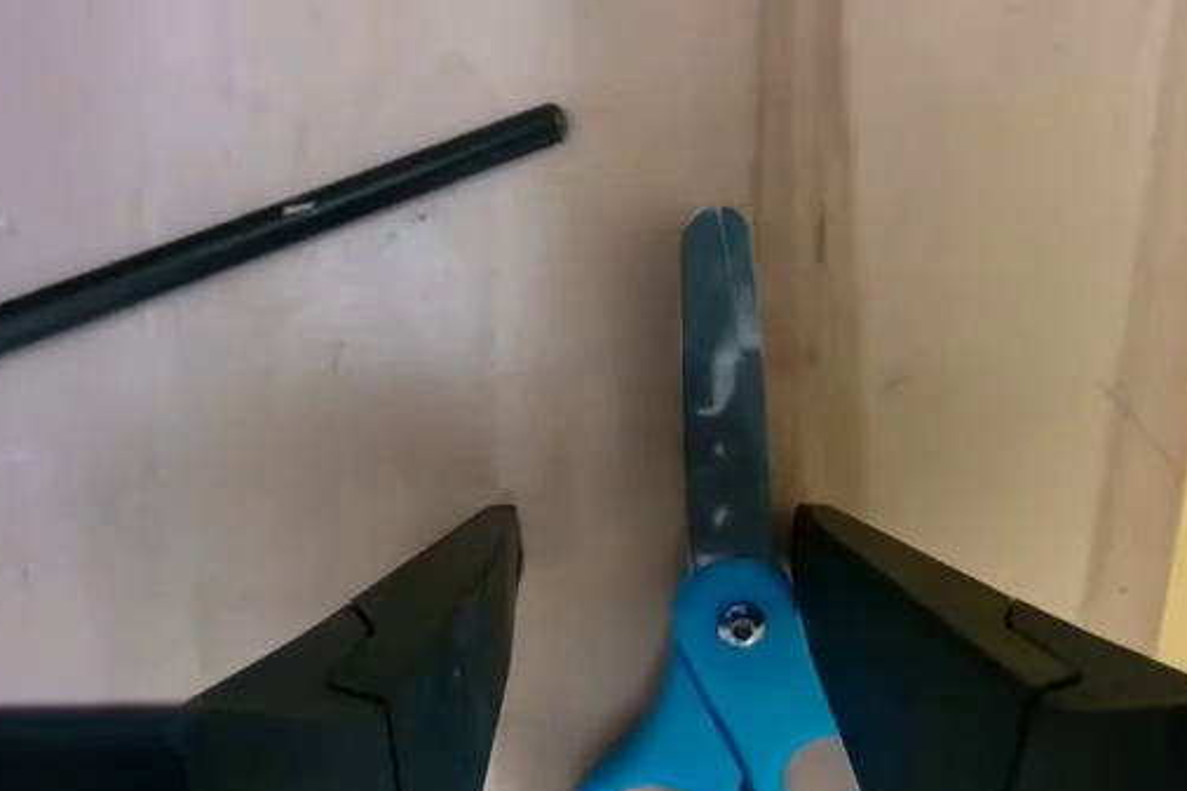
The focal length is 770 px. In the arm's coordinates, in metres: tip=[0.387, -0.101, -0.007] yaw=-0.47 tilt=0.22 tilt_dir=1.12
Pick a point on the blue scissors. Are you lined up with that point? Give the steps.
Blue scissors: at (726, 728)
Going straight down, the gripper lands at: (673, 550)
Error right in the image ~ 0.006 m
Error up in the image ~ -0.024 m
Image right, in the arm's axes = (cos(yaw), sin(yaw)) = (cos(-0.47), sin(-0.47)) = (0.892, -0.453)
Image up, in the arm's axes = (-sin(yaw), cos(yaw)) = (0.453, 0.892)
Move = error right * image right + error up * image up = 0.006 * (0.892, -0.453) + (-0.024) * (0.453, 0.892) = (-0.006, -0.024) m
Goal = tip + move = (0.387, -0.101) + (-0.006, -0.024) = (0.381, -0.125) m
Length of the move = sqrt((-0.006)**2 + (-0.024)**2) = 0.025 m
Lined up (within 0.02 m)? 0.025 >= 0.02, so no
